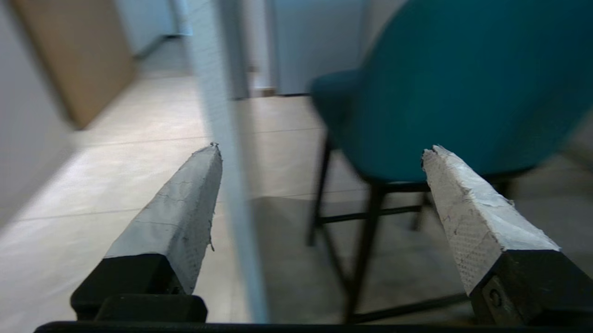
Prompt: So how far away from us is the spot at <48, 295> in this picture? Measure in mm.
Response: 911 mm.

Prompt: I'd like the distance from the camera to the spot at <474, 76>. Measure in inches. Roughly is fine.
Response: 13 in.

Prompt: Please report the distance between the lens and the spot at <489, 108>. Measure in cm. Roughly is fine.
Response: 36 cm.

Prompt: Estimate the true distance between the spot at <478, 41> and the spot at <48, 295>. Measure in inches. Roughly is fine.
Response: 49 in.

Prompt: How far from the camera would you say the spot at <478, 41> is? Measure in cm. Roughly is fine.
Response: 30 cm.

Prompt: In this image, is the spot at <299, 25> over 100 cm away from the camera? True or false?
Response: True.

